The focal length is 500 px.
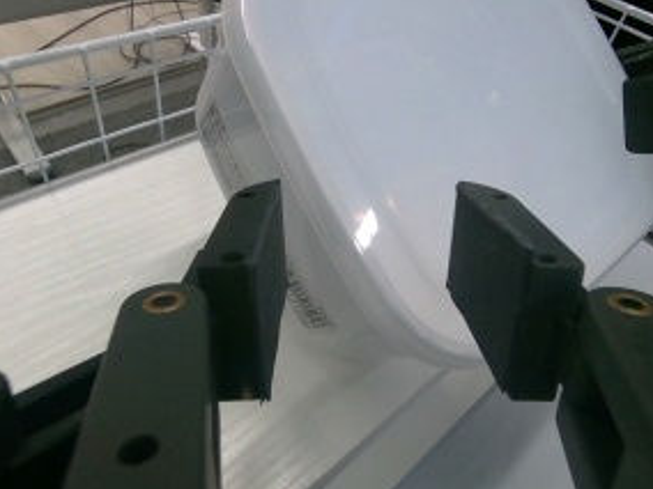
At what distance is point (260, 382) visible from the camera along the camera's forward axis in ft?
0.282

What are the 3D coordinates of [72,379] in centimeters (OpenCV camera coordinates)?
(-3.7, 2.0, 7.4)

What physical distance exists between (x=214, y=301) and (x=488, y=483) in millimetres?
325

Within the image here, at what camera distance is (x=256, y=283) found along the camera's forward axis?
0.082 m

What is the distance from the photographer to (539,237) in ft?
0.285

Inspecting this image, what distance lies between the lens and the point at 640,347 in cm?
6.6

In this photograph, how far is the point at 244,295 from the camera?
0.081 metres

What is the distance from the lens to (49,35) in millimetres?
1749

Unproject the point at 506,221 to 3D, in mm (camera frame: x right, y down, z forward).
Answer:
(34, -4, 92)

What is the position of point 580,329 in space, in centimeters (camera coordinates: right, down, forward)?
(4.0, 1.3, 7.7)

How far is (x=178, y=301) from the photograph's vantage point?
0.076 meters

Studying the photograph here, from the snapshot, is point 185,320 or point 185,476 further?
point 185,320

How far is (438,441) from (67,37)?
191.9 centimetres

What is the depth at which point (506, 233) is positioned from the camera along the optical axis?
0.090m

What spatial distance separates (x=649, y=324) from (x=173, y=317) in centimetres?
6.8

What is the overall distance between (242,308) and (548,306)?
0.050 meters

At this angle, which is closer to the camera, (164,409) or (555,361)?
(164,409)

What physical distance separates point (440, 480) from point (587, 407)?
295mm

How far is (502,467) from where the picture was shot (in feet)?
1.137

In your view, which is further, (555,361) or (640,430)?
(555,361)

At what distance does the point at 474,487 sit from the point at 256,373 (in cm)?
30.9
